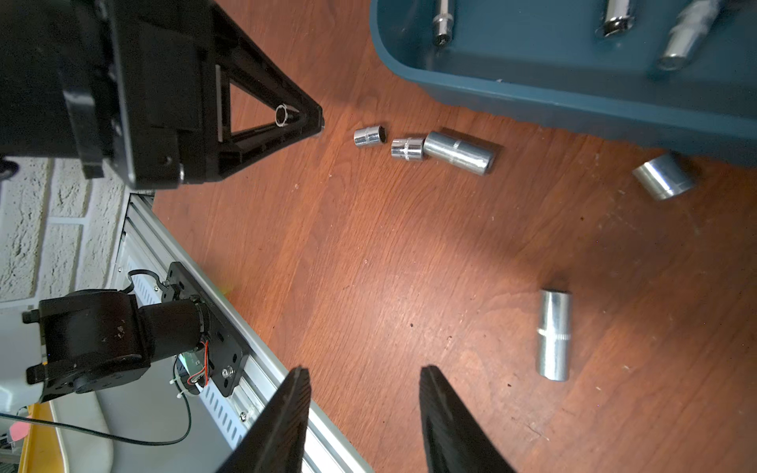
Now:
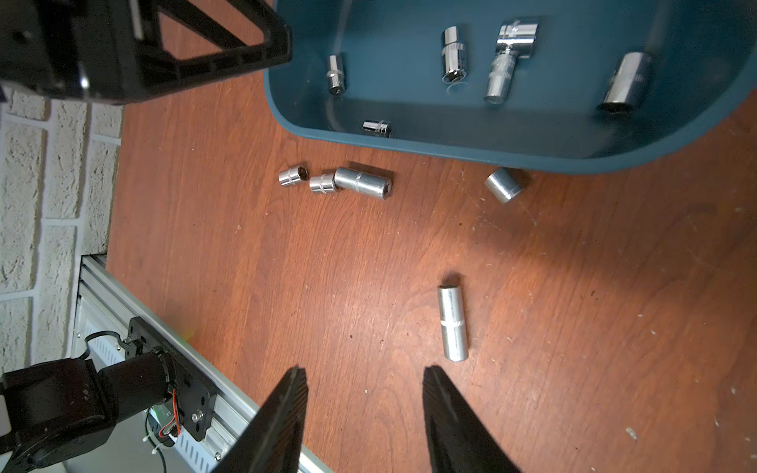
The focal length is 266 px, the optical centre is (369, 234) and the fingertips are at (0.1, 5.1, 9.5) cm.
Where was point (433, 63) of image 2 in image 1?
[586, 11]
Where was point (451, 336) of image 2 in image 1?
[550, 349]
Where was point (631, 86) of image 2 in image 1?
out of view
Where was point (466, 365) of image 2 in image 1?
[559, 386]
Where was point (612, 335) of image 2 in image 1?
out of view
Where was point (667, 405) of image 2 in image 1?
out of view
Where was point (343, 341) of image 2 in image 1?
[401, 328]
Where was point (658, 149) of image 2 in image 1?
out of view
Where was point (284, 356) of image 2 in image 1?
[328, 331]
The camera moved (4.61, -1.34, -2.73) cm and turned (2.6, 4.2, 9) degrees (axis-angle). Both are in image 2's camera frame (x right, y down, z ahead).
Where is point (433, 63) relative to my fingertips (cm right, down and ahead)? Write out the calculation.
Same point in image 1: (586, 11)
Lens distortion: small
Without the rotation = (586, 11) rotated by (-2.6, -4.2, -9) degrees = (516, 14)
Shift in x = 516 − 433 = 83 px
Pixels from centre = 516 − 369 = 147 px
Depth = (focal length × move right − pixels from centre × move ahead) / shift = (266 × 4.61 − 147 × (-2.73)) / 83 = (1226.26 − (-401.31)) / 83 = 1627.57 / 83 = 19.6 cm
Right of the camera ≈ 4.8 cm
Down from the camera ≈ -11.8 cm
Offset = (right, down, depth) − fingertips = (4.8, -11.8, 19.6) − (0.1, 5.1, 9.5) = (4.7, -16.9, 10.1) cm
Would closing now pinch that exact spot? no
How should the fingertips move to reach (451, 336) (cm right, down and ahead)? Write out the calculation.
Same point in image 1: (550, 349)
Lens distortion: small
Without the rotation = (550, 349) rotated by (-2.6, -4.2, -9) degrees = (542, 330)
Shift in x = 542 − 451 = 91 px
Pixels from centre = 542 − 369 = 173 px
Depth = (focal length × move right − pixels from centre × move ahead) / shift = (266 × 4.61 − 173 × (-2.73)) / 91 = (1226.26 − (-472.29)) / 91 = 1698.55 / 91 = 18.7 cm
Right of the camera ≈ 5.8 cm
Down from the camera ≈ 6.7 cm
Offset = (right, down, depth) − fingertips = (5.8, 6.7, 18.7) − (0.1, 5.1, 9.5) = (5.7, 1.6, 9.2) cm
Would closing now pinch that exact spot? no
